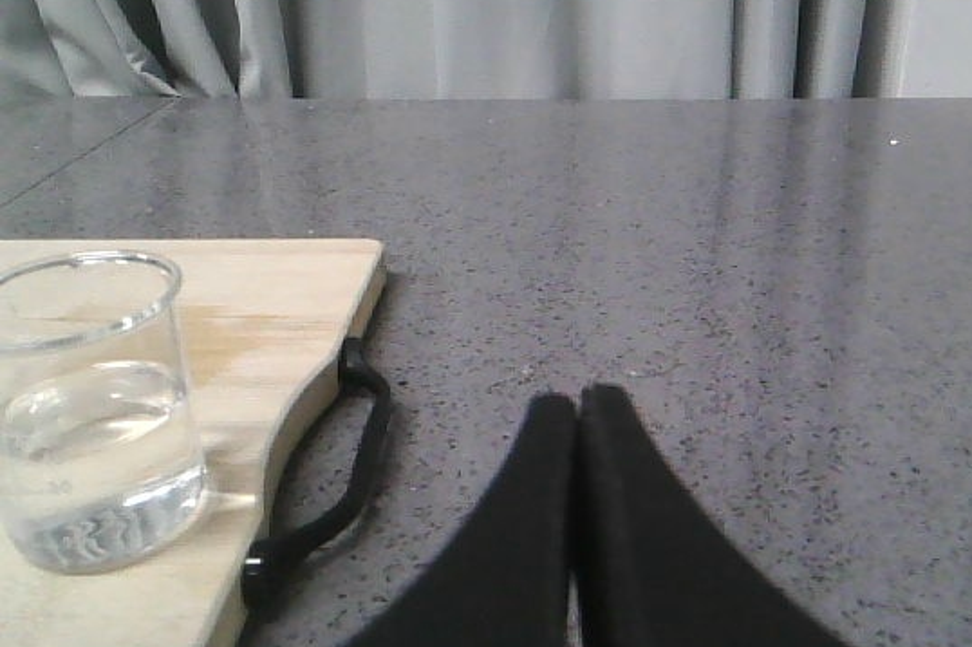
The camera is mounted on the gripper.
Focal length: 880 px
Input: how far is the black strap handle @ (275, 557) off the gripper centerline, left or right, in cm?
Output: Left: 7.4 cm
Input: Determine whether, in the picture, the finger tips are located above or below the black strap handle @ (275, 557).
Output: Above
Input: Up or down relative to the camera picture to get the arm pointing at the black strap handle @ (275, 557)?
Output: Down
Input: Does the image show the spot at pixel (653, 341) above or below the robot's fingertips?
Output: Above
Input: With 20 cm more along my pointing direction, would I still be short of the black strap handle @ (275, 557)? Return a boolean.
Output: False
